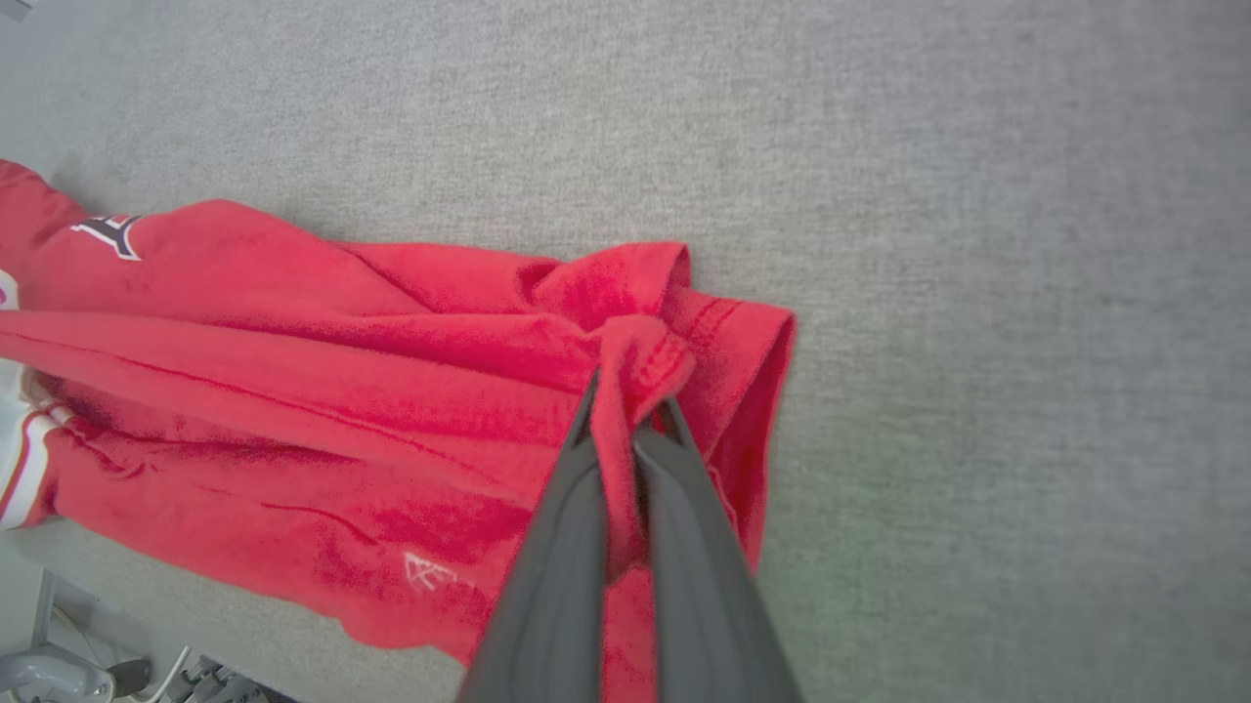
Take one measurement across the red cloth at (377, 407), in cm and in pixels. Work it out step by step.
Real size ≈ 12.5 cm
Endpoints: (350, 634), (397, 244)
Apparent size = √((397 - 350)² + (634 - 244)²) = 393 px
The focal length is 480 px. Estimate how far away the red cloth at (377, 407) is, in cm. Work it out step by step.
Depth = focal length × real size / apparent size = 480 × 12.5 / 393 = 15.3 cm
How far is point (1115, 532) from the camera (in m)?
0.100
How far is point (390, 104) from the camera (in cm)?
17.8
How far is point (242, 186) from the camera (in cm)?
19.9
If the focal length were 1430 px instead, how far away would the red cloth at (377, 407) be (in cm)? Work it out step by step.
Depth = focal length × real size / apparent size = 1430 × 12.5 / 393 = 45.5 cm
